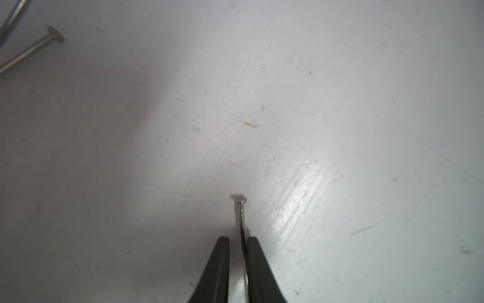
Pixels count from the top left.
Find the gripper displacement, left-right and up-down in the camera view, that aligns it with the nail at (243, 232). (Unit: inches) Right 0.1 inches and up 0.6 inches
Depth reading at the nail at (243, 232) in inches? 3.3 inches
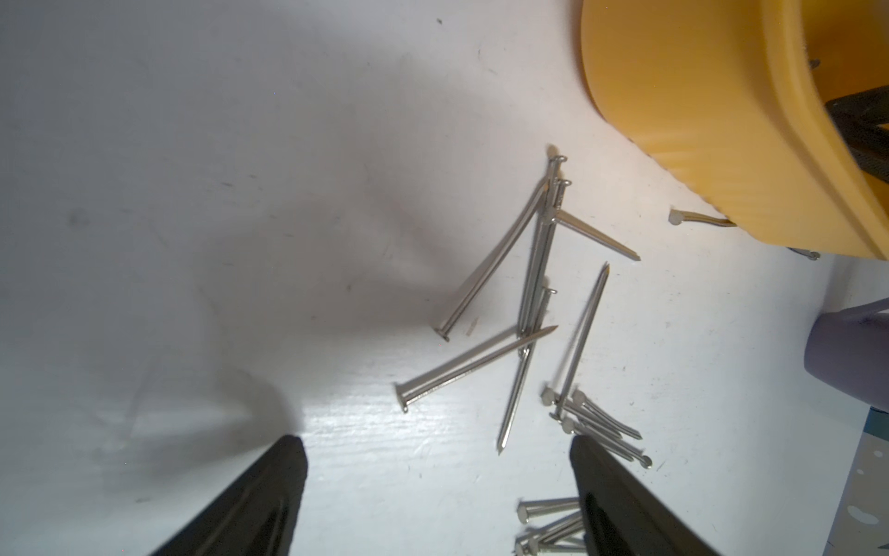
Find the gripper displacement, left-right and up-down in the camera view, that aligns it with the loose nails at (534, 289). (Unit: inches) Right 1.6 inches and up 0.8 inches
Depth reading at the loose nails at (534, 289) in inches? 5.3 inches
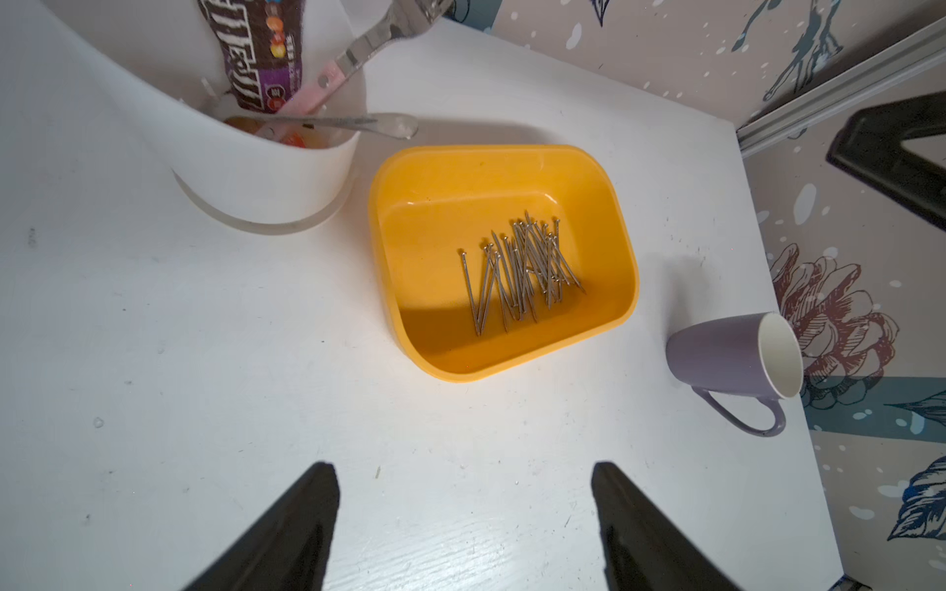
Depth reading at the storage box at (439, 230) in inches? 12.2 inches
